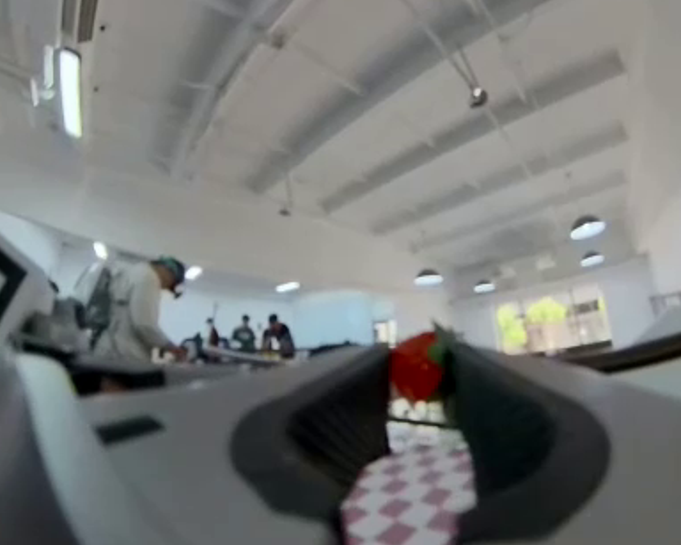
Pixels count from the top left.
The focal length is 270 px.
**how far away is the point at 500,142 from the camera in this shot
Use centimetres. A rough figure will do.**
305 centimetres

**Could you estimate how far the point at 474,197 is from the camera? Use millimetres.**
4262 millimetres

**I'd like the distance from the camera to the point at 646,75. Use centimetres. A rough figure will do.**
105 centimetres

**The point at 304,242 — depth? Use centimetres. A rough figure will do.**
529 centimetres

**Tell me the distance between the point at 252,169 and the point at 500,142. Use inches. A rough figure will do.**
152 inches

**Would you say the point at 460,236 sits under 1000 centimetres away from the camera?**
yes

